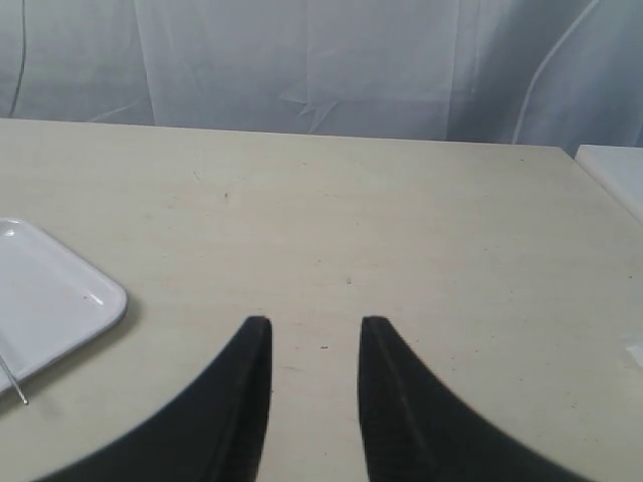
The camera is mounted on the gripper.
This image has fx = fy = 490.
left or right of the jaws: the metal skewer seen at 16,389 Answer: Left.
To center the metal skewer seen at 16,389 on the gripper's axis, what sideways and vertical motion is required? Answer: Left 18.5 centimetres and down 13.4 centimetres.
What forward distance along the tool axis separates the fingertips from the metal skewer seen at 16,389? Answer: 15.4 centimetres.
